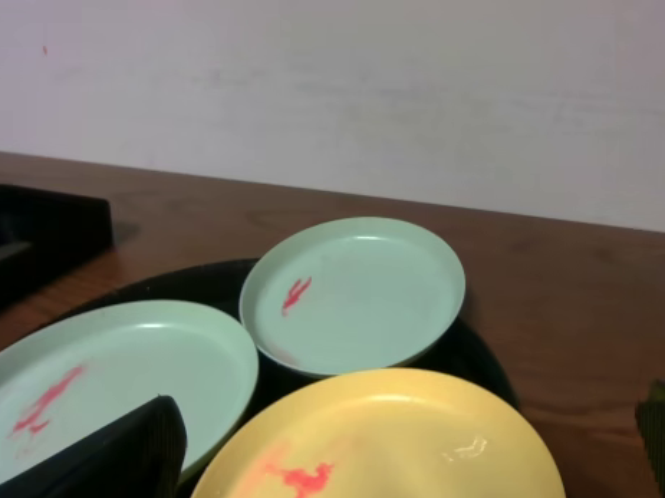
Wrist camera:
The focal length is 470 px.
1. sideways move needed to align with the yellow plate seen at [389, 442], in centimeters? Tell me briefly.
Roughly 0.6 cm left.
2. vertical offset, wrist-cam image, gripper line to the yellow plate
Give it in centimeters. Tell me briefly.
About 14.2 cm down.
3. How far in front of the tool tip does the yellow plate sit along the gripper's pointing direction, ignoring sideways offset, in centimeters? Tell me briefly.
About 13.1 cm, forward only.
